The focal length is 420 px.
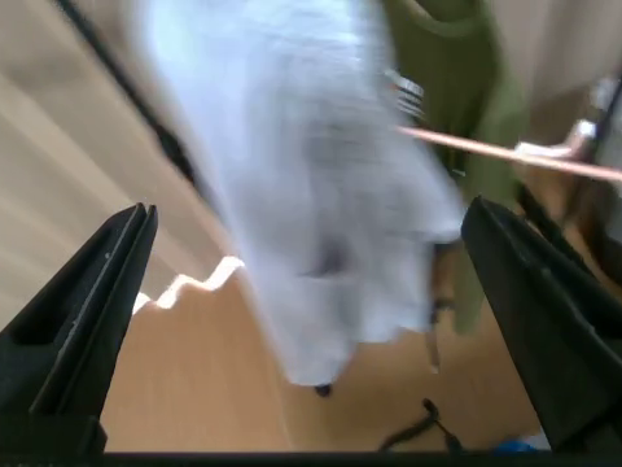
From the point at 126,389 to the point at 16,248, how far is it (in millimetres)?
552

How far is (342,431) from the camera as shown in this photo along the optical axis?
1118mm

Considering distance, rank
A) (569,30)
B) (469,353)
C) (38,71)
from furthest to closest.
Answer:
(469,353), (569,30), (38,71)

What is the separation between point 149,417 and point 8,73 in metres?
1.00

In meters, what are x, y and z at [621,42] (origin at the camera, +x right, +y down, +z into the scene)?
(0.664, -0.411, 0.948)

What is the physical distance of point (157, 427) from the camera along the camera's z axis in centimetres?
121.0

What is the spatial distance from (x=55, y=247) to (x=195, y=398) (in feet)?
1.93

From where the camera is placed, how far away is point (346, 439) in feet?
3.63

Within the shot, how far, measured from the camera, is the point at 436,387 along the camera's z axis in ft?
3.66

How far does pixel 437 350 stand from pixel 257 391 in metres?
0.52

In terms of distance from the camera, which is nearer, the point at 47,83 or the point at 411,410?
the point at 47,83

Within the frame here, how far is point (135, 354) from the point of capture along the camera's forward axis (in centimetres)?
133.3

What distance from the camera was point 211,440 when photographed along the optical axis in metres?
1.17

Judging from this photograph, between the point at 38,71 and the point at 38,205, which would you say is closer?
the point at 38,71

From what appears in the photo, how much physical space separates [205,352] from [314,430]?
399 millimetres

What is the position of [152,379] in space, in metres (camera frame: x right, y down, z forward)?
(-0.496, 0.458, 1.280)

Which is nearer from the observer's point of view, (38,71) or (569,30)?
(38,71)

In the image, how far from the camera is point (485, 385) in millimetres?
1088

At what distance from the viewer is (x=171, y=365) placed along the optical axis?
128.5cm

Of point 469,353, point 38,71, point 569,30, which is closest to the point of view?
point 38,71

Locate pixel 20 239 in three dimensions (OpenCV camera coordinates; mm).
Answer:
(-737, 15, 1009)

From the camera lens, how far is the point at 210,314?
4.363 ft

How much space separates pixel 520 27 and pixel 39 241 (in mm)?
1208
